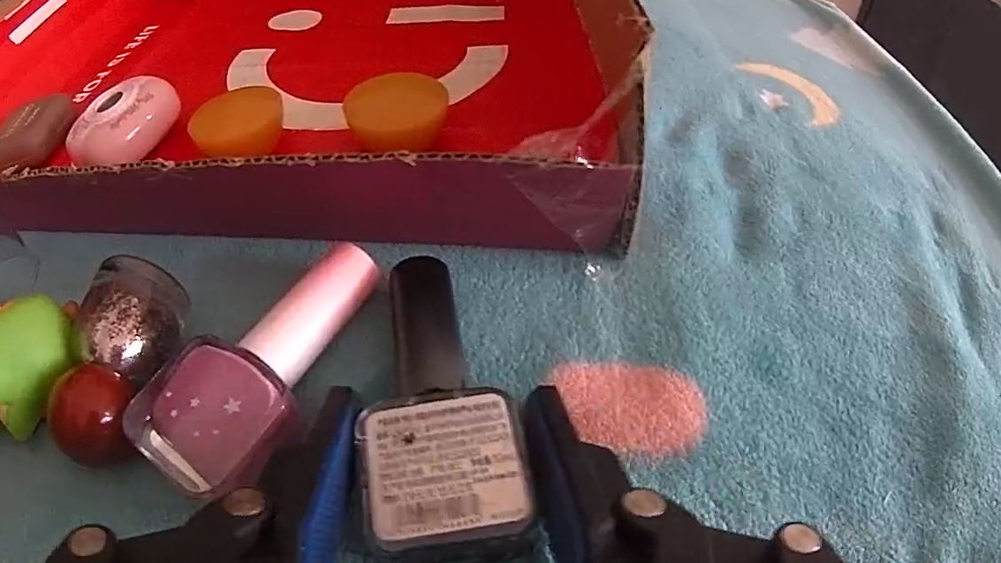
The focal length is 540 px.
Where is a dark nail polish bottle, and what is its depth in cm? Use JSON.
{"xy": [446, 486], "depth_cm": 9.7}
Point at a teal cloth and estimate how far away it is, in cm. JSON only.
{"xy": [878, 330], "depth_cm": 12.8}
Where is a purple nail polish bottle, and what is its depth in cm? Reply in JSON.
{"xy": [210, 418], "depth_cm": 10.7}
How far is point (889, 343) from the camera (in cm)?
12.5
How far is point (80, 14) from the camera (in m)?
0.295
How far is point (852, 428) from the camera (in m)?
0.110
